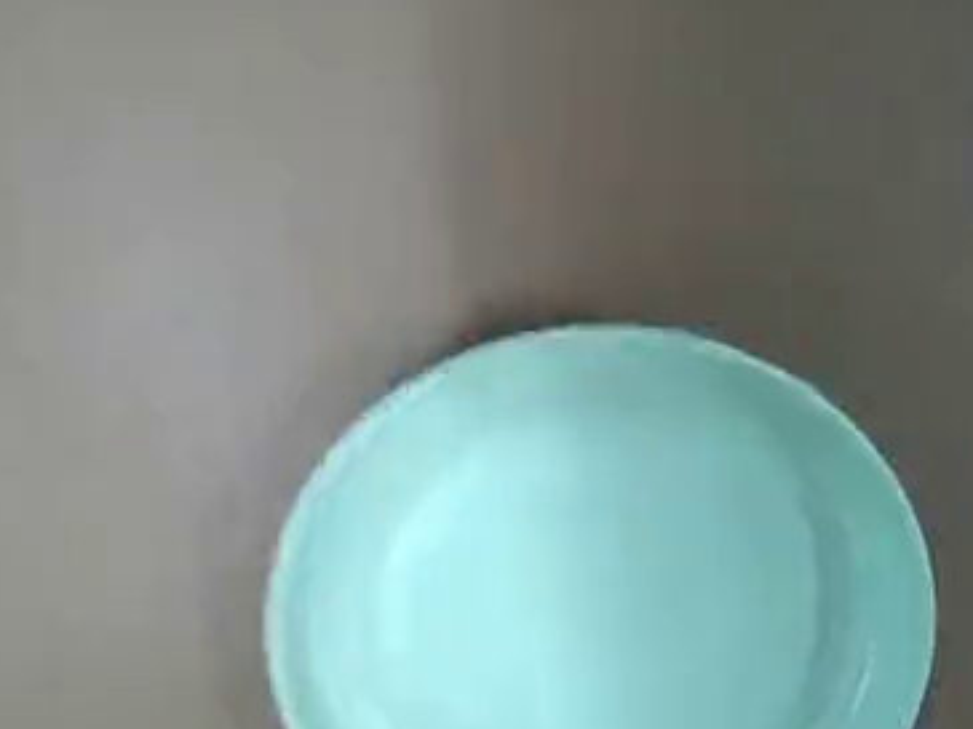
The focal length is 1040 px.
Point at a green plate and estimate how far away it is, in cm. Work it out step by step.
Position in the image: (602, 615)
Edges: (263, 622), (934, 622)
Apparent size = 934 − 263 = 671 px
Real size ≈ 19.4 cm
Distance = focal length × real size ÷ apparent size = 1040 × 19.4 ÷ 671 = 30.1 cm
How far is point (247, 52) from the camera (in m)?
0.284
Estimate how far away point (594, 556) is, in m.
0.315
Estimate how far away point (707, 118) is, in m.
0.280
